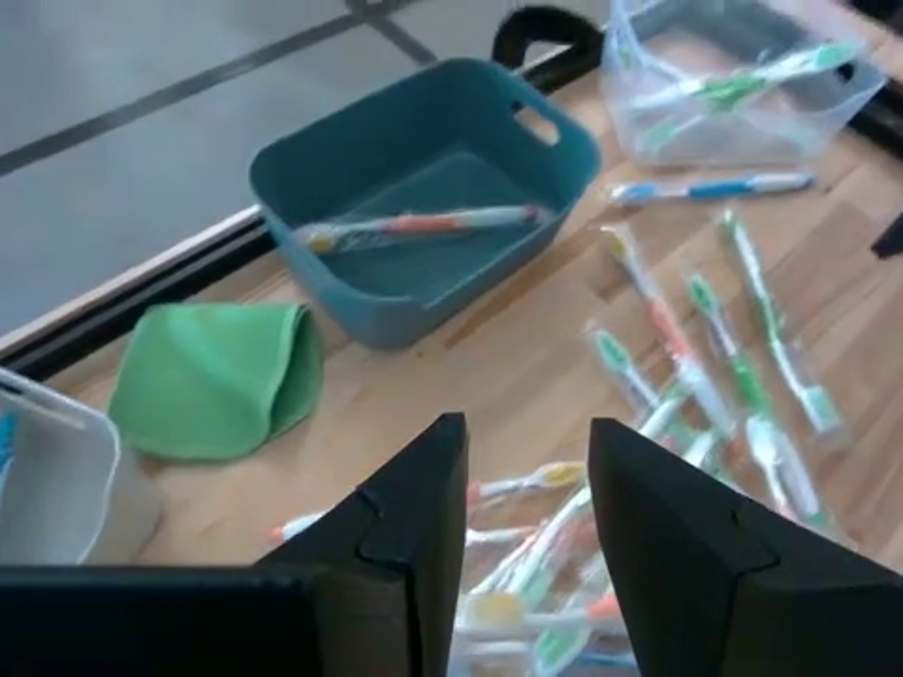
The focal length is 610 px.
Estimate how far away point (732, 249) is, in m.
0.47
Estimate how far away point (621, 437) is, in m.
0.09
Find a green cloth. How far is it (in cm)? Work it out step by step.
Position in the image: (221, 377)
Opposite edges: (117, 382), (320, 382)
Size in the image = 320 - 117 = 203 px
Physical size ~ 11.4 cm
Depth = focal length * physical size / size in the image = 610 * 11.4 / 203 = 34.3 cm
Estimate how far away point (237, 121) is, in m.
1.69
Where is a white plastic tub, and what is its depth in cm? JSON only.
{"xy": [78, 514], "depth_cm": 31.7}
